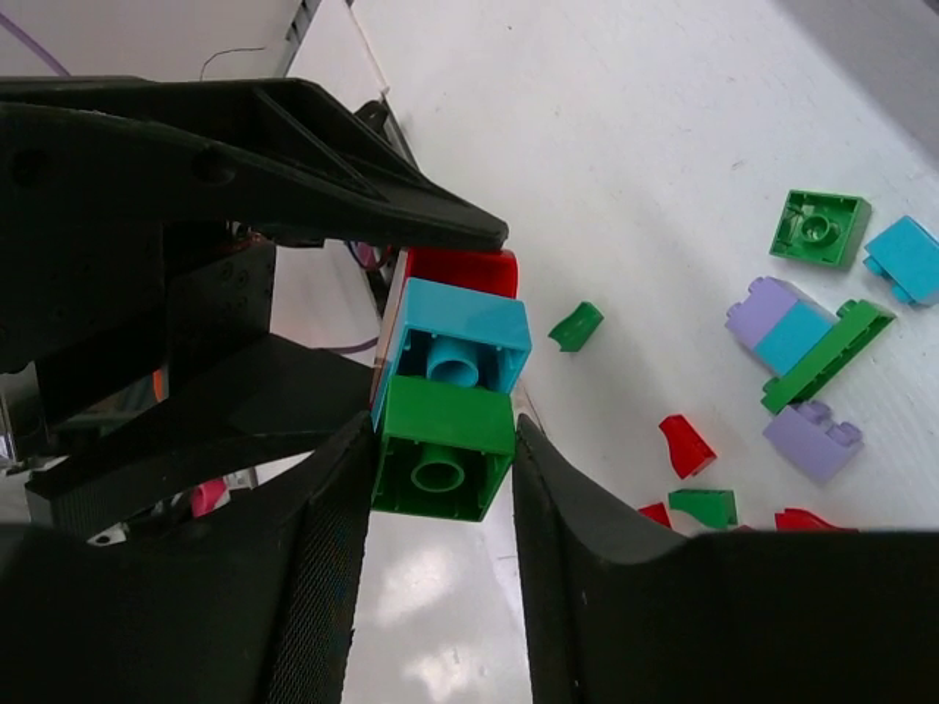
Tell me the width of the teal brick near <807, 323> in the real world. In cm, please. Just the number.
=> 1.8
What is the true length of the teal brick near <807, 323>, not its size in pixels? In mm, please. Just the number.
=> 34
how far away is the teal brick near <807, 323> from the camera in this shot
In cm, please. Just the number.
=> 26.3
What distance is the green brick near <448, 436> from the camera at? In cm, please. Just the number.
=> 13.1
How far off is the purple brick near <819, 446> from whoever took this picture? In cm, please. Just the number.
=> 25.8
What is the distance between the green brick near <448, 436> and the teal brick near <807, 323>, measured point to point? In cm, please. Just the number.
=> 21.1
